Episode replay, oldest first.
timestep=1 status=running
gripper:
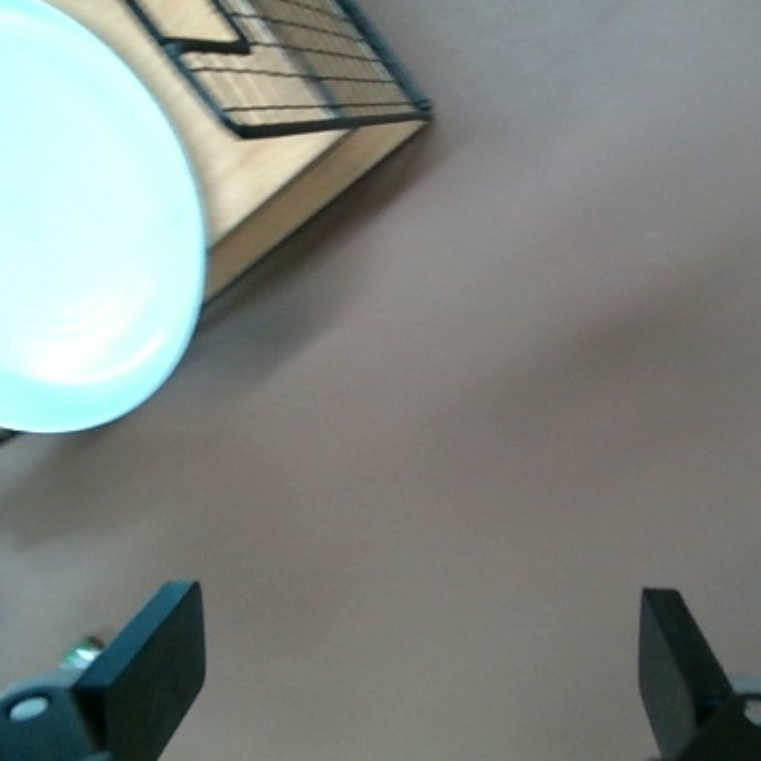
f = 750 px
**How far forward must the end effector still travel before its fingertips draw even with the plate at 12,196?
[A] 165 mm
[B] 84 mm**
[A] 165 mm

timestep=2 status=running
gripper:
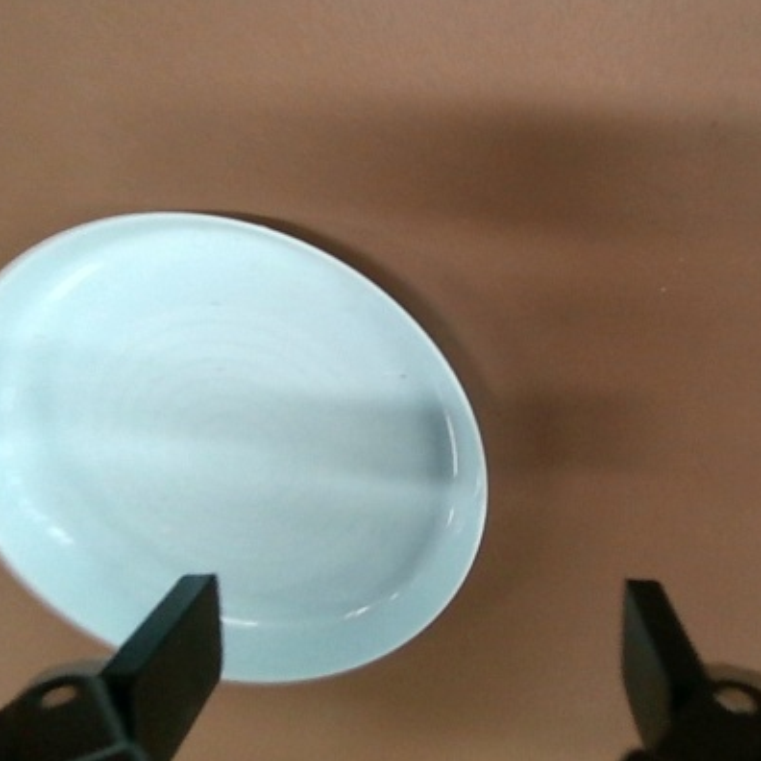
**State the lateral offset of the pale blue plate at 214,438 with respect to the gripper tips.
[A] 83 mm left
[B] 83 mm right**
[A] 83 mm left

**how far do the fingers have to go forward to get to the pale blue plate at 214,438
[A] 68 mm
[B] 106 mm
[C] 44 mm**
[B] 106 mm

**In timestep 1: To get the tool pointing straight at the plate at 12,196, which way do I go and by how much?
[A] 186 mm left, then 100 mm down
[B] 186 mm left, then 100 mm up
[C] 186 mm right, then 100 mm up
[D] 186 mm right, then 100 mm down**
[B] 186 mm left, then 100 mm up

